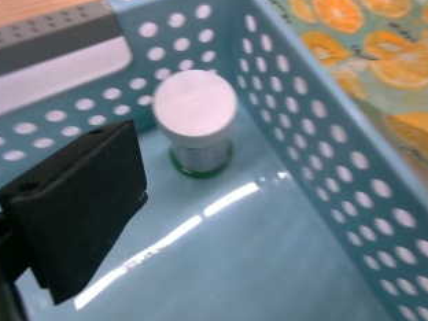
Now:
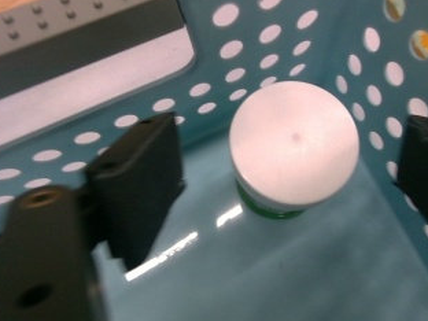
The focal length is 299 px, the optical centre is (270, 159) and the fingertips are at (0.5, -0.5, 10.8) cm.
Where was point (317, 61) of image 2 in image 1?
[222, 66]
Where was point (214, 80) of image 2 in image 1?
[147, 76]
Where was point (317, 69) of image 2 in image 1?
[224, 72]
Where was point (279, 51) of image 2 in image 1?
[191, 57]
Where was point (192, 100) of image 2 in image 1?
[133, 92]
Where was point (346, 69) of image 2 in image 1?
[240, 69]
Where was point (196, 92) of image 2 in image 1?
[135, 86]
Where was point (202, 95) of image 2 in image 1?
[140, 88]
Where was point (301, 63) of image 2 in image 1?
[211, 68]
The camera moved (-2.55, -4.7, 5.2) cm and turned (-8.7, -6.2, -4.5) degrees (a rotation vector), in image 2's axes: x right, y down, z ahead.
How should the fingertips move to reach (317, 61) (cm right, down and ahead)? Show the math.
In image 1: (222, 66)
Lens distortion: small
Without the rotation = (222, 66) rotated by (8.7, 6.2, 4.5) degrees = (262, 12)
Disparity in x = 262 - 317 = -55 px
Pixels from centre = 262 - 270 = -8 px
Depth = (focal length * move right - pixels from centre * move ahead) / disparity = (299 * (-2.55) - (-8) * 5.2) / (-55) = (-762.45 - (-41.6)) / (-55) = -720.85 / (-55) = 13.1 cm
Right of the camera = (x - centre x) * depth / focal length = (317 - 270) * 13.1 / 299 = 2.1 cm
Down from the camera = (y - centre y) * depth / focal length = (61 - 159) * 13.1 / 299 = -4.3 cm
From the fingertips = (right, down, depth) - fingertips = (2.1, -4.3, 13.1) - (0.5, -0.5, 10.8) = (1.6, -3.8, 2.3) cm
Would the fingertips close on that exact spot? no
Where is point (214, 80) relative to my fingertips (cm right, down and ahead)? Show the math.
In image 1: (147, 76)
Lens distortion: small
Without the rotation = (147, 76) rotated by (8.7, 6.2, 4.5) degrees = (186, 20)
Disparity in y = 20 - 80 = -60 px
Pixels from centre = 20 - 159 = -139 px
Depth = (focal length * move down - pixels from centre * move ahead) / disparity = (299 * (-4.7) - (-139) * 5.2) / (-60) = (-1405.3 - (-722.8)) / (-60) = -682.5 / (-60) = 11.4 cm
Right of the camera = (x - centre x) * depth / focal length = (214 - 270) * 11.4 / 299 = -2.1 cm
Down from the camera = (y - centre y) * depth / focal length = (80 - 159) * 11.4 / 299 = -3.0 cm
From the fingertips = (right, down, depth) - fingertips = (-2.1, -3.0, 11.4) - (0.5, -0.5, 10.8) = (-2.6, -2.5, 0.6) cm
Would the fingertips close on that exact spot? no
